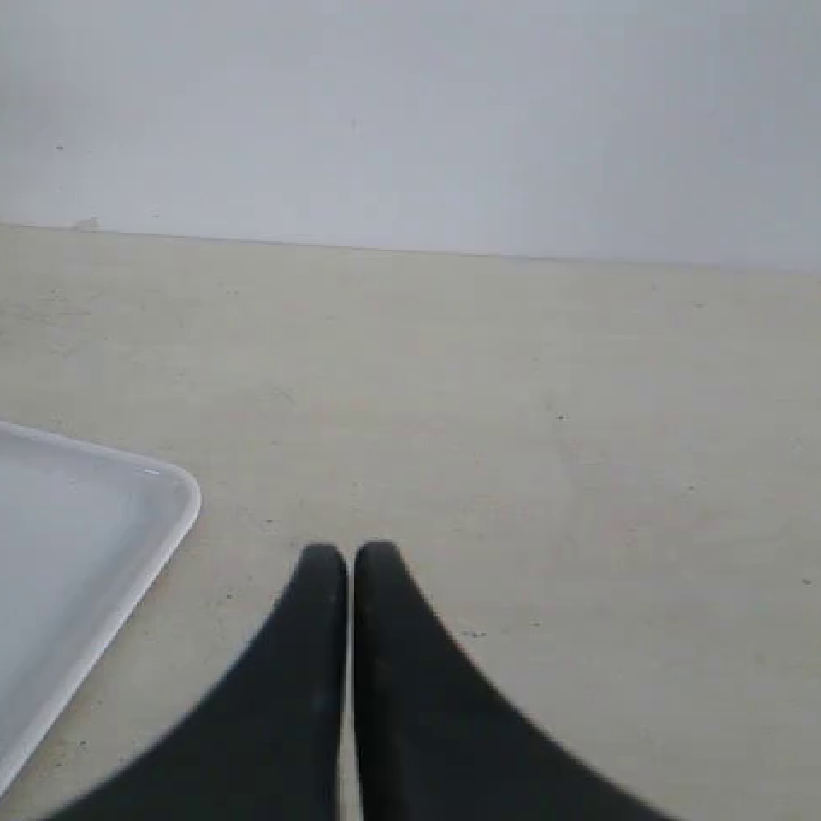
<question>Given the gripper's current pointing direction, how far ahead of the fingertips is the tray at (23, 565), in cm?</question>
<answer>21.4 centimetres</answer>
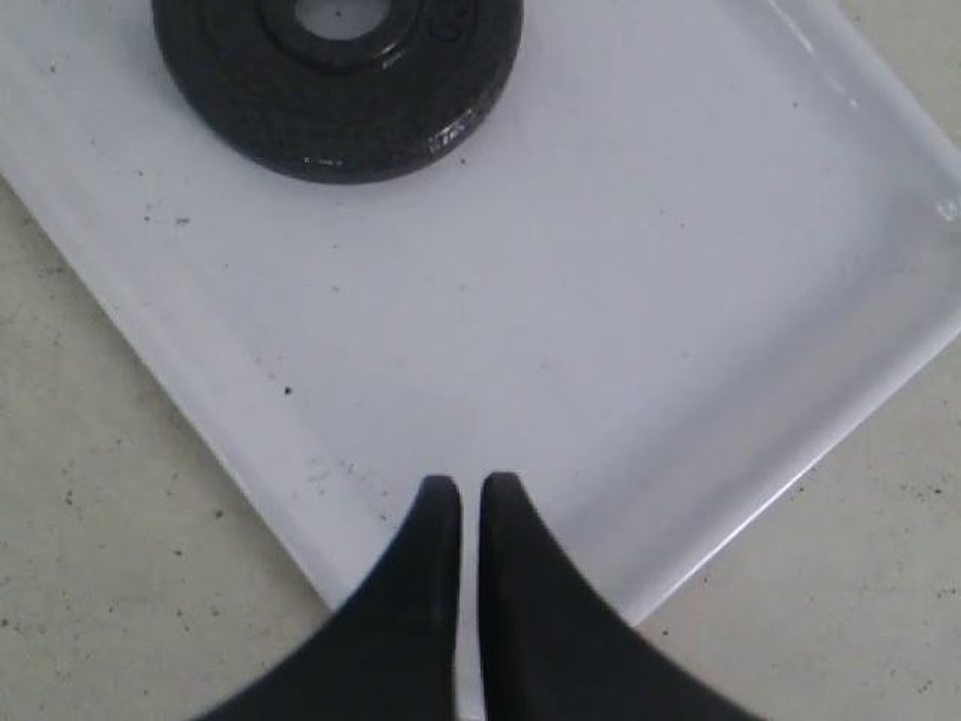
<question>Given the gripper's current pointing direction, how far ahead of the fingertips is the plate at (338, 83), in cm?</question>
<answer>9.3 centimetres</answer>
